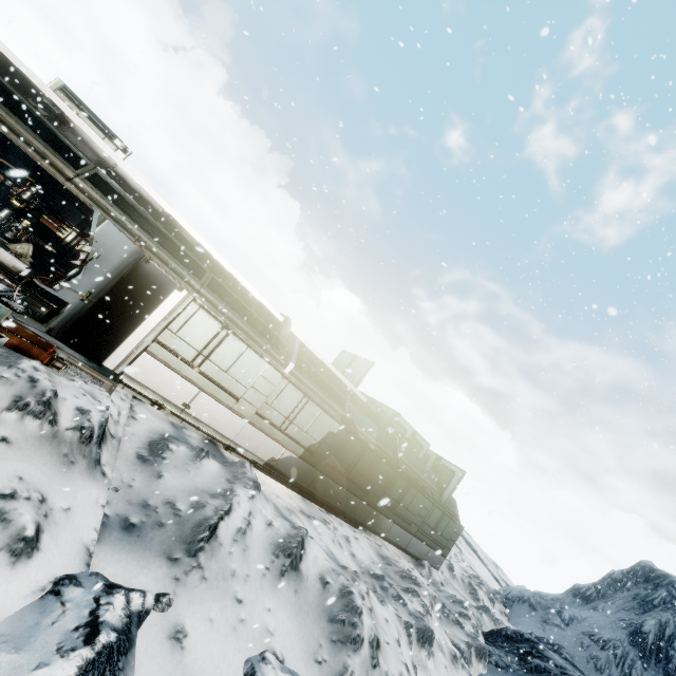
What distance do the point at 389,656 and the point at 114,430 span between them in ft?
24.6

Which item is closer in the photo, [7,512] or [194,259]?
[7,512]

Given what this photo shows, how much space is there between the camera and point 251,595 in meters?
5.89

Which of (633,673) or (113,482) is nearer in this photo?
(113,482)

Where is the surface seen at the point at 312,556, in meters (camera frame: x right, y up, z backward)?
(-0.60, -5.09, -7.88)

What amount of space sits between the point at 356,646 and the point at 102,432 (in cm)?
627

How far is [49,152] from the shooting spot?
7.44m

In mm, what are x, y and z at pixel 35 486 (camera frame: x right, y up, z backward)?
(-3966, -1945, -4430)

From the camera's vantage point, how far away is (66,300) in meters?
7.37

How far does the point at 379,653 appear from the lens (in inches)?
274

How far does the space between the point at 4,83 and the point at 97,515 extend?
9145 millimetres

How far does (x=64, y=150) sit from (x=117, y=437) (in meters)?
10.3

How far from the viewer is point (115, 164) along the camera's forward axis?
9914mm

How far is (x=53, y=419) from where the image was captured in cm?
512

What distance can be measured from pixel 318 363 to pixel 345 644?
934cm

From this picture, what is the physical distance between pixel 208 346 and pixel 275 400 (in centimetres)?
276

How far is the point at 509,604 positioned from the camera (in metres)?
25.7

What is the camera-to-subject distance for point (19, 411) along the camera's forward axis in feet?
15.7

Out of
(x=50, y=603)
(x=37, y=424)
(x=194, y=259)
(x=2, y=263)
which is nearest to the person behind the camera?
(x=50, y=603)

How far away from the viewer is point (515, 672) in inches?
503

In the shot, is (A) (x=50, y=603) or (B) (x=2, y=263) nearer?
(A) (x=50, y=603)

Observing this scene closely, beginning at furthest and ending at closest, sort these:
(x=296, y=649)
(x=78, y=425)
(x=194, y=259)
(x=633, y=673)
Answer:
1. (x=633, y=673)
2. (x=194, y=259)
3. (x=296, y=649)
4. (x=78, y=425)

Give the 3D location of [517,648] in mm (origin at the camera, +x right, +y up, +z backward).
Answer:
(7664, -13271, -14469)
